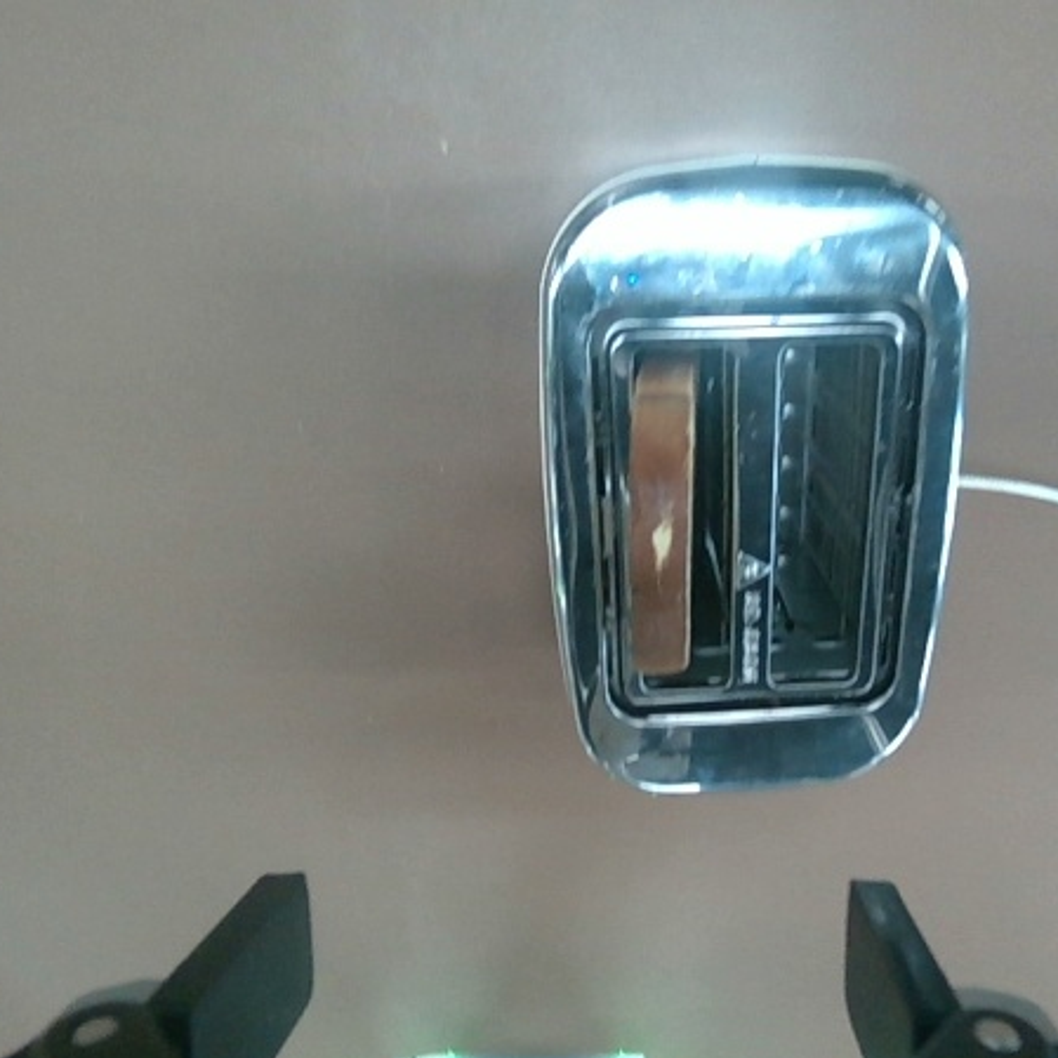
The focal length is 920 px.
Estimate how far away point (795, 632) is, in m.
0.41
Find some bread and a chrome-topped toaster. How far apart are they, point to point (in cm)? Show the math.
Bread: pixel (658, 517), depth ~ 33.9 cm
Chrome-topped toaster: pixel (752, 234), depth ~ 30.2 cm
Offset in the image plane ~ 9.7 cm
Depth offset = 33.9 - 30.2 = 3.7 cm
Total distance = sqrt(offset in the image plane**2 + depth offset**2) = sqrt(9.7**2 + 3.7**2) = 10.4 cm
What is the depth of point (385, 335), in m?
0.49
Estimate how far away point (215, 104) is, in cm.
44.1
